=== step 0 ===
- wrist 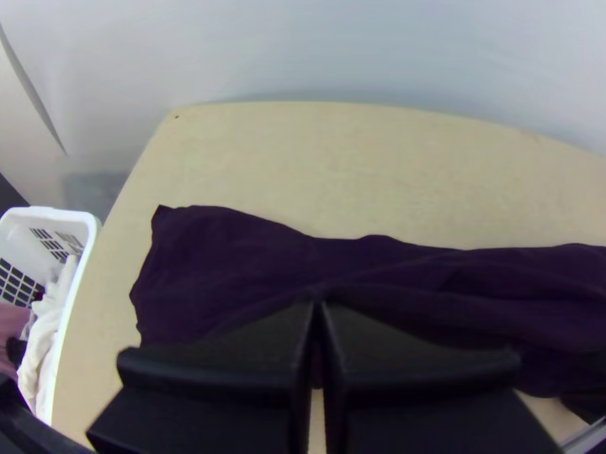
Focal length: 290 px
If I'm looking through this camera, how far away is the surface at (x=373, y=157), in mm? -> 330
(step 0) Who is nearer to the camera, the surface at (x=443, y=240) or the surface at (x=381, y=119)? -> surface at (x=443, y=240)
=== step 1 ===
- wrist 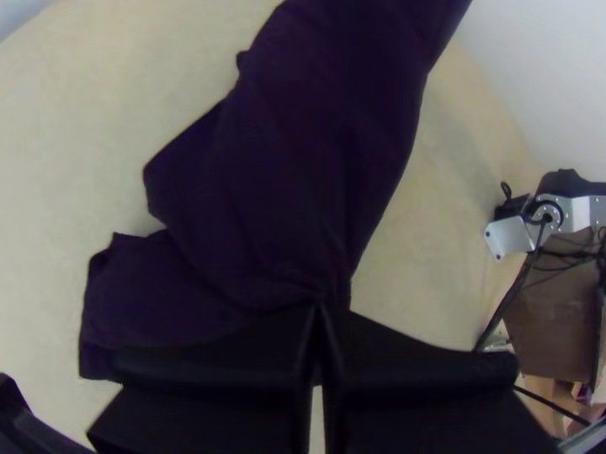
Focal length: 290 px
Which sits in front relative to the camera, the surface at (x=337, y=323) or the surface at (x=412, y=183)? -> surface at (x=337, y=323)
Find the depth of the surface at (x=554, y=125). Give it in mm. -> 415
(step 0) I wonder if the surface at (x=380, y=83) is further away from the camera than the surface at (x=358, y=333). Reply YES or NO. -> YES
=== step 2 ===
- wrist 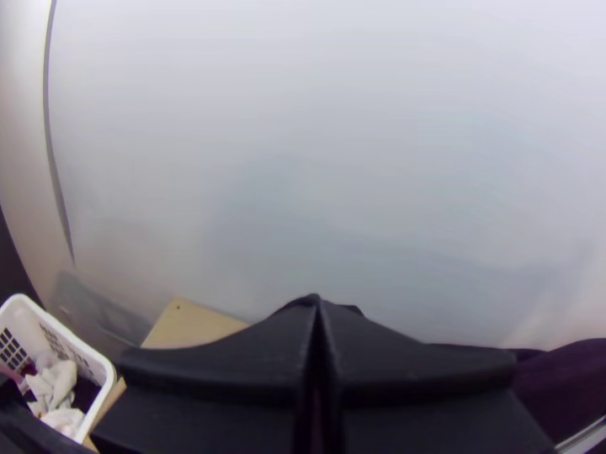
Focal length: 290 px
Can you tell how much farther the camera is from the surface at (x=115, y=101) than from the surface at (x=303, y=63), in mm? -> 66
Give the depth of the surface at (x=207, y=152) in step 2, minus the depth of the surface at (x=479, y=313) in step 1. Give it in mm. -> 104
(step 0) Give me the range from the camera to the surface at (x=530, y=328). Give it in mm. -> 184
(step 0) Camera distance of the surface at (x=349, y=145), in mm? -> 343
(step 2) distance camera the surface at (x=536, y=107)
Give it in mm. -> 293
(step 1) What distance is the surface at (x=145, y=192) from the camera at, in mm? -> 226
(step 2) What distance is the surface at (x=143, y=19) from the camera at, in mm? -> 328
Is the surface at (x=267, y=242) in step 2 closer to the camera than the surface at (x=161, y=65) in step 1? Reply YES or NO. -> NO
